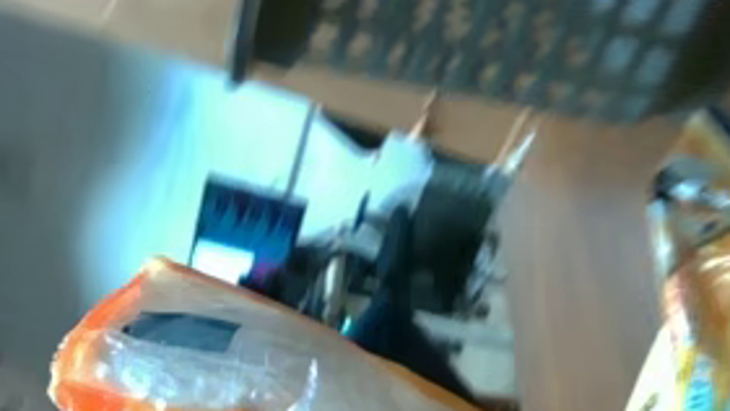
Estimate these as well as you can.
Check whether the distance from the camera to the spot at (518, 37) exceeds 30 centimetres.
yep

